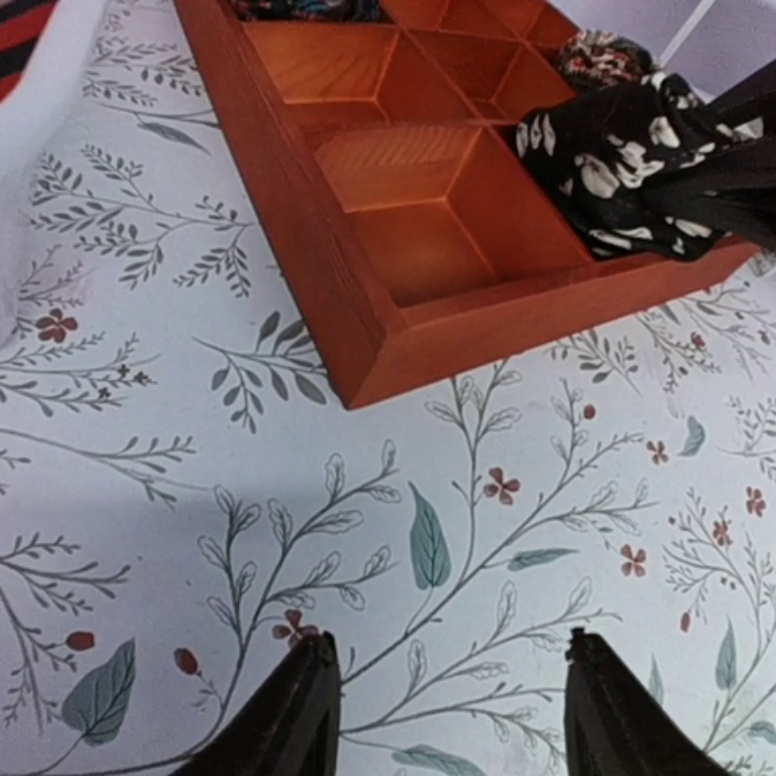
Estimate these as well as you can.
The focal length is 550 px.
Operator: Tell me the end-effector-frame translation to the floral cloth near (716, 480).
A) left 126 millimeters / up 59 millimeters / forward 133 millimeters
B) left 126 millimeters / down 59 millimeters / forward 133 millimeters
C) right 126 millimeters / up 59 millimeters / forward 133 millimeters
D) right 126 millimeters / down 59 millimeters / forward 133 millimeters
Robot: D
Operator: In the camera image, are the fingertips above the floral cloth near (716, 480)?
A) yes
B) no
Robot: B
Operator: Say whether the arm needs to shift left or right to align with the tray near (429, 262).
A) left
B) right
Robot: A
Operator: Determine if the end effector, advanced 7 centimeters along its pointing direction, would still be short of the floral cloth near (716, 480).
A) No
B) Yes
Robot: B
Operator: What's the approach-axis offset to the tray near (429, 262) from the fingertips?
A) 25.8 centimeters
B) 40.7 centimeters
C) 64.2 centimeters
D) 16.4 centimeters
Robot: D
